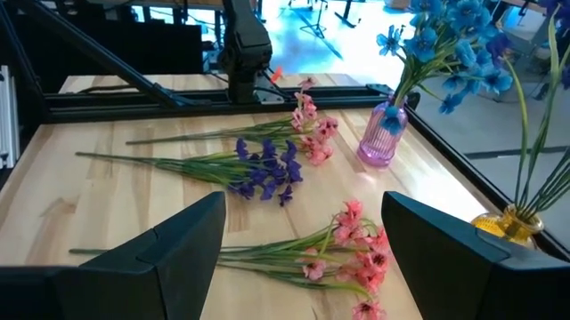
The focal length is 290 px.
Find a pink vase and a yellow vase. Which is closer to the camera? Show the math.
Pink vase: at (378, 142), depth ≈ 50.2 cm
Yellow vase: at (503, 225), depth ≈ 30.3 cm
Depths: 30.3 < 50.2
Closer to the camera: yellow vase
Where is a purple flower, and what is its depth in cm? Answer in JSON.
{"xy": [286, 196], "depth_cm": 42.9}
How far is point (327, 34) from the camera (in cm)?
362.7
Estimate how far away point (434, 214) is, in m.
0.09
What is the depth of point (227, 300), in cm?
31.3
